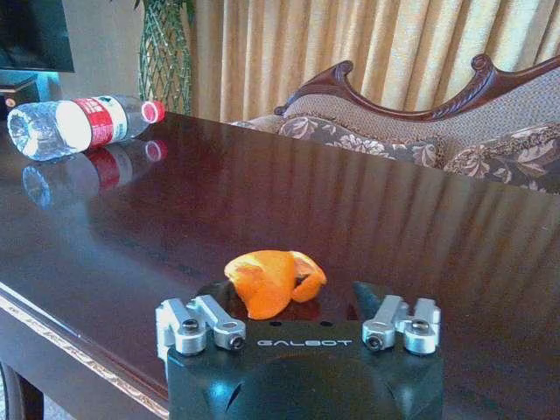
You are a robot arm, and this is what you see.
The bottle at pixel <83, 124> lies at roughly 40.5 cm from the camera.
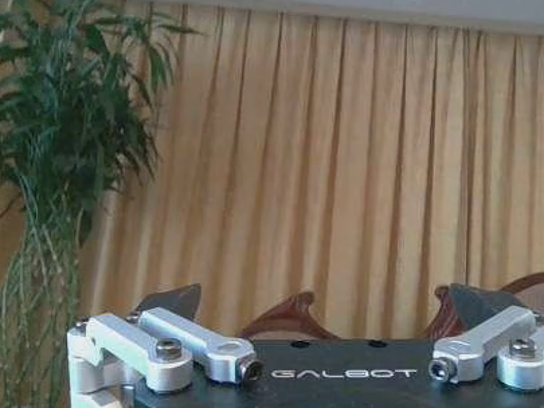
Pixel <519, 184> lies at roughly 269.6 cm from the camera.
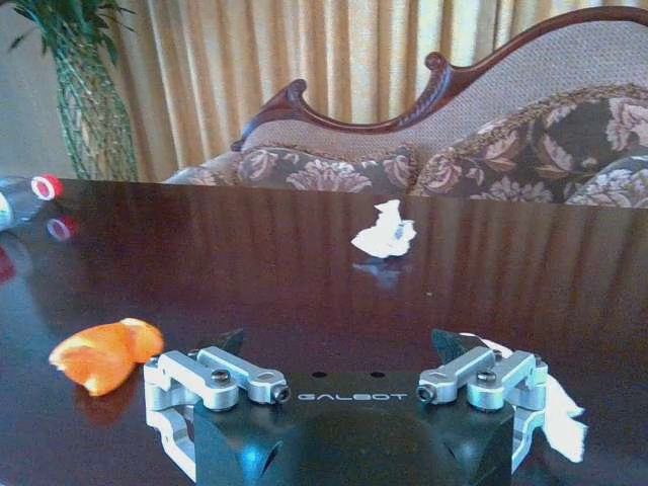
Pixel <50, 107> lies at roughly 249.0 cm from the camera.
